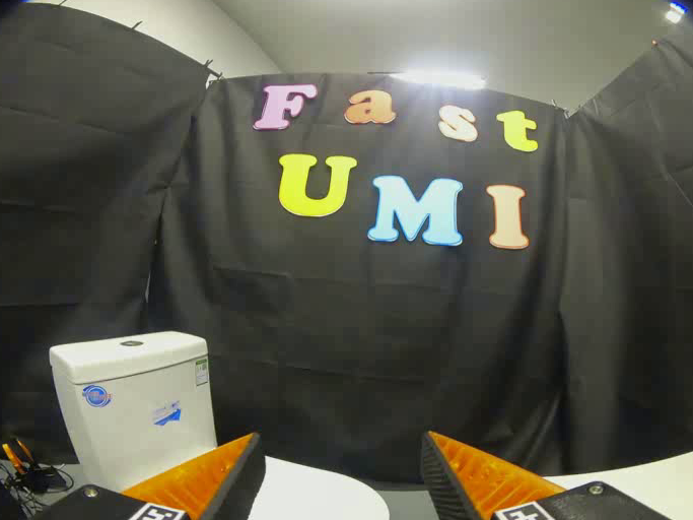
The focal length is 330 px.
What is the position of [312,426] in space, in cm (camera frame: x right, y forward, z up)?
(-14.3, 114.5, -75.5)

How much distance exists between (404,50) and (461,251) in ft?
7.397

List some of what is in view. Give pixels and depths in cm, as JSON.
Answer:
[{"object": "toilet", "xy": [309, 517], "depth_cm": 39.9}]

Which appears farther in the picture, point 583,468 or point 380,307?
point 380,307

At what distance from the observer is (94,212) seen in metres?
0.956

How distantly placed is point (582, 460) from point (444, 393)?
2.073 feet

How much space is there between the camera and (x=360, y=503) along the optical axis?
453 millimetres

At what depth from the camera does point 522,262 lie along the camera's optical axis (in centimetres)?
115.1

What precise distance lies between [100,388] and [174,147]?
1.327 meters

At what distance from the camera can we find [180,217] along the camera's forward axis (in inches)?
51.00

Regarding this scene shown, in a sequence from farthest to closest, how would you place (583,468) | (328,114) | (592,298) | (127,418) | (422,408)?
(328,114), (422,408), (592,298), (583,468), (127,418)

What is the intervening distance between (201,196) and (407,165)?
2.895ft

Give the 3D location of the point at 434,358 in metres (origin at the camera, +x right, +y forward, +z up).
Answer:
(0.331, 1.142, -0.415)

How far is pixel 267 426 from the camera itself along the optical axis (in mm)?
1160

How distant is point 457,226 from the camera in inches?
48.16

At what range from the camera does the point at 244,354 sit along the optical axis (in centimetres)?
121.1

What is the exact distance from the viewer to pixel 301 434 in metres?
1.145

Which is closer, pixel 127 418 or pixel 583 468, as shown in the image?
pixel 127 418
